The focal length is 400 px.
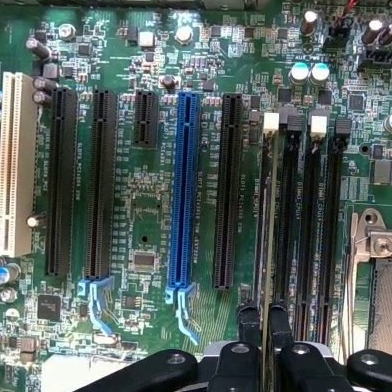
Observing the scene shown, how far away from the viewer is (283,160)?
18.1 cm

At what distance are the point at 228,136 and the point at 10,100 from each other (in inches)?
3.97

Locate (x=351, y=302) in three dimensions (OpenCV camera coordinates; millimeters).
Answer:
(70, 48, 170)

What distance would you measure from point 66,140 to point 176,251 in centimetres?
7.4

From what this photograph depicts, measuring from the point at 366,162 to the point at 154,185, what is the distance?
10.1cm

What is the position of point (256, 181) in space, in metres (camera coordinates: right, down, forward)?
(0.029, -0.007, 0.185)

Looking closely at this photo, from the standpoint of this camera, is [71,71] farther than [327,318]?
Yes

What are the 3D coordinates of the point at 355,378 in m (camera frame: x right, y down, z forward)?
(0.041, 0.047, 0.097)

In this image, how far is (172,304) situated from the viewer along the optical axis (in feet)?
0.626

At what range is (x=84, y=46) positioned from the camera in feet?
0.652

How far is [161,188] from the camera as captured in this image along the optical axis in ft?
0.634

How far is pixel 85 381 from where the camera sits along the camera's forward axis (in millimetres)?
192

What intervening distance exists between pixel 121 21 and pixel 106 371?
17.0cm

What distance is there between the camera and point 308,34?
182 mm

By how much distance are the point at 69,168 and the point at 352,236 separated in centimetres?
13.8

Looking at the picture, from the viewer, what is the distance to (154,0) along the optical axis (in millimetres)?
188

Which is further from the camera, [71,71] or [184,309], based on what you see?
[71,71]

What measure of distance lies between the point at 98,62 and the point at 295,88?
0.316 feet

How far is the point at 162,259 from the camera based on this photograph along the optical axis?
19.3 cm

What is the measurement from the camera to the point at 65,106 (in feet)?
0.626
